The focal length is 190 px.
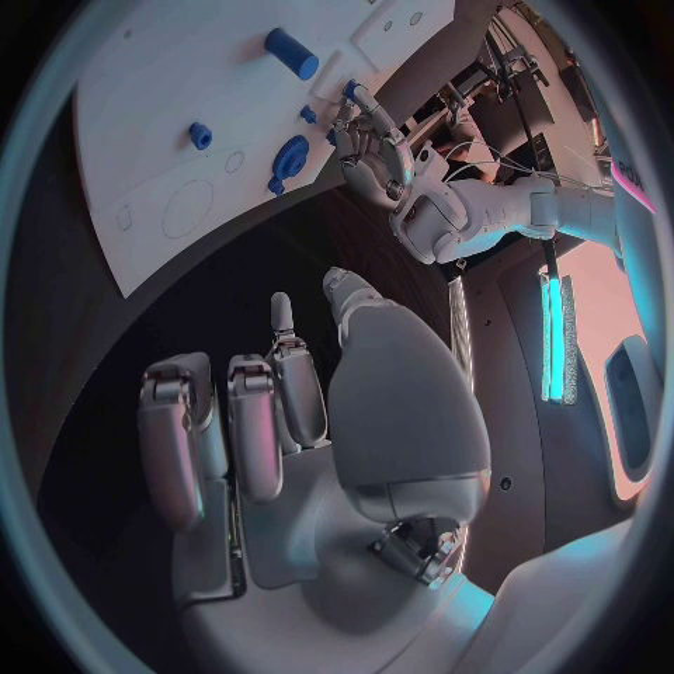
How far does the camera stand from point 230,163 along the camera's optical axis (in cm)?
15.3

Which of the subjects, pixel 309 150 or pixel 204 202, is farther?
pixel 309 150

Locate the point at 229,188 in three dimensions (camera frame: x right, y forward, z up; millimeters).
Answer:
(-124, 183, 143)

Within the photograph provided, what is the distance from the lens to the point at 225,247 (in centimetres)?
32.1

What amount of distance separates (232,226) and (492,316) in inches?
91.41

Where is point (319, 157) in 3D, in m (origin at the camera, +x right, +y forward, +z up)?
(-0.024, 0.305, 0.278)

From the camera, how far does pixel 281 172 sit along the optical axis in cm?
22.6

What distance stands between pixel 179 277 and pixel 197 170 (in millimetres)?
181

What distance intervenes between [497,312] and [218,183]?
7.799 feet

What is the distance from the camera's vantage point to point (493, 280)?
1807 mm

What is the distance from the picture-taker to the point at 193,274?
0.883ft

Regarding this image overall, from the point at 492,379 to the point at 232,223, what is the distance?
1.965 meters

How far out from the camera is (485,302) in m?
1.780

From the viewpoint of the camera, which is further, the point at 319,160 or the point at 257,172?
the point at 319,160

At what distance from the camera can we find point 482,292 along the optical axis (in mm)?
1877

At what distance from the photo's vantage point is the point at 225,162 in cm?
14.5
